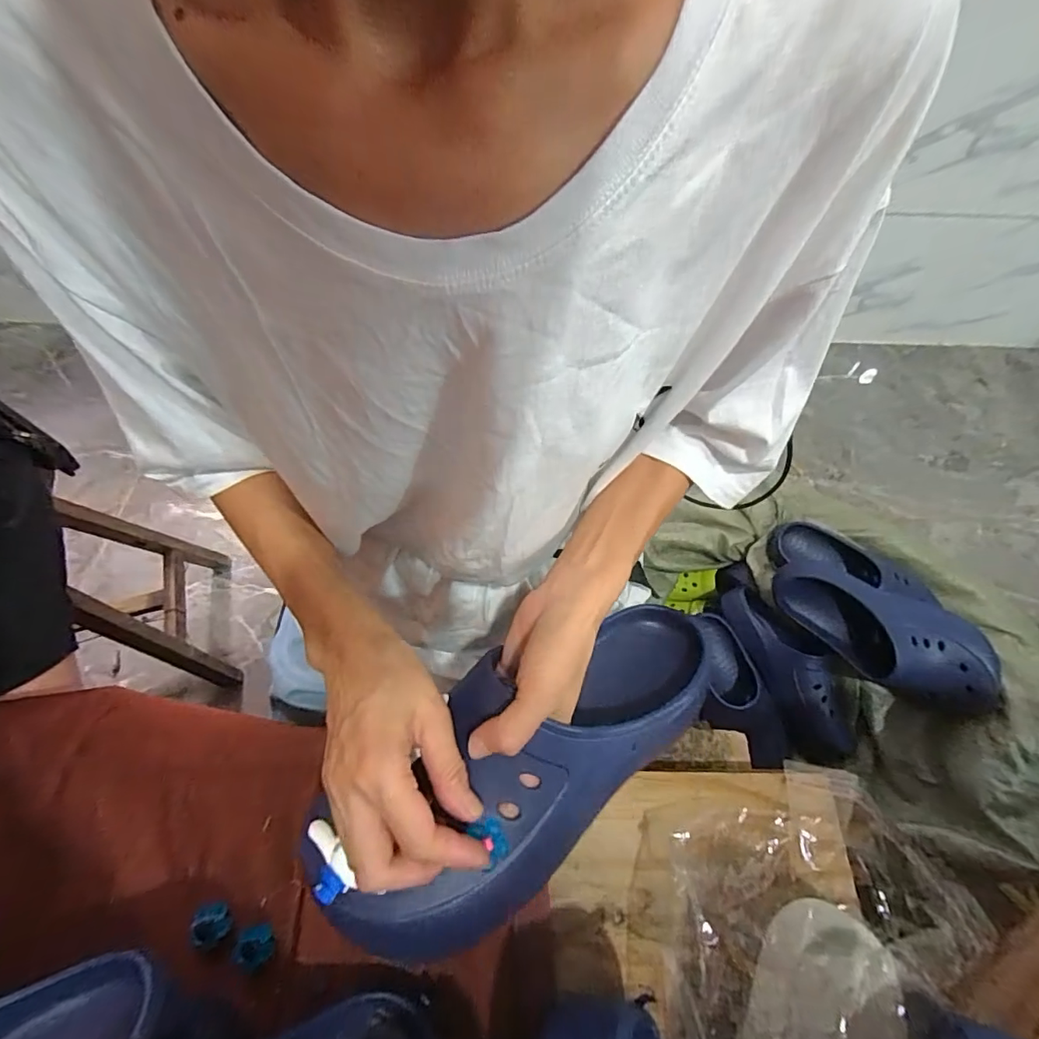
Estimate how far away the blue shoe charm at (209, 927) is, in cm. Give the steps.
Endpoints: (209, 903), (209, 951)
Physical span ~ 3.2 cm
Span in pixels = 951 - 903 = 48 px
Focal length ~ 490 px
Distance from the camera = focal length * physical span / span in pixels = 490 * 3.2 / 48 = 32.7 cm
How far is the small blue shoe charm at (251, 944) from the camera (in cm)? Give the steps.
Endpoints: (253, 924), (253, 972)
Physical span ~ 3.2 cm
Span in pixels = 972 - 924 = 48 px
Distance from the camera = focal length * physical span / span in pixels = 490 * 3.2 / 48 = 32.7 cm
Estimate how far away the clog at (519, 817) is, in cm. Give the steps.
Endpoints: (348, 939), (677, 610)
Physical span ~ 30.1 cm
Span in pixels = sqrt((677 - 348)**2 + (939 - 610)**2) = 465 px
Distance from the camera = focal length * physical span / span in pixels = 490 * 30.1 / 465 = 31.7 cm
